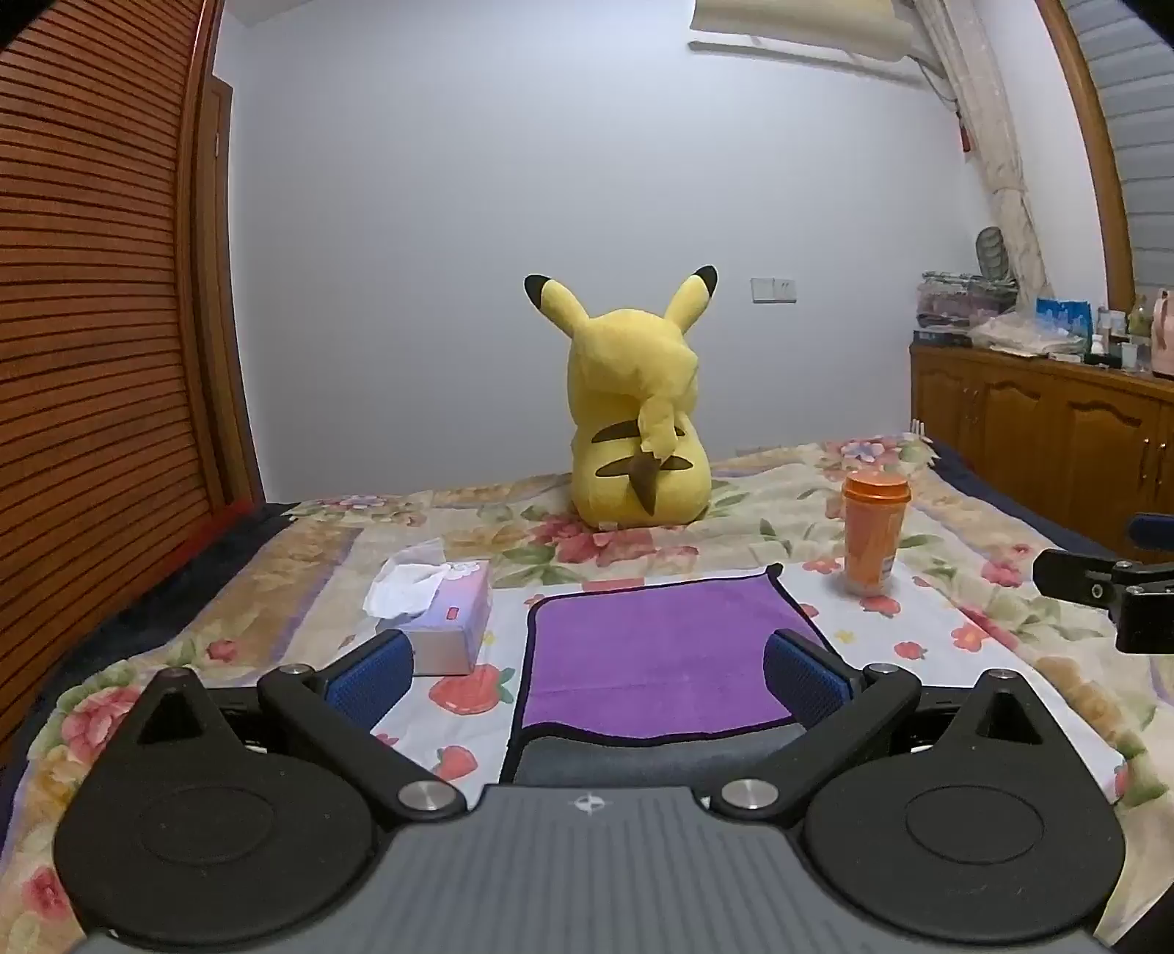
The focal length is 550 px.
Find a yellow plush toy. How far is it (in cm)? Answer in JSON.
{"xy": [642, 465], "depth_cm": 84.1}
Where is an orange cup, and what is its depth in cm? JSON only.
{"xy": [874, 494], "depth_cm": 54.5}
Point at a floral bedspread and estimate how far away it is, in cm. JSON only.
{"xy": [295, 604], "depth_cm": 66.6}
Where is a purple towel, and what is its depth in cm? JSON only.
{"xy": [650, 660], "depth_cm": 50.7}
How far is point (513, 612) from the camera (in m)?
0.63
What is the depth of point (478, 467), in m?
1.94
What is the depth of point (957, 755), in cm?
6.0
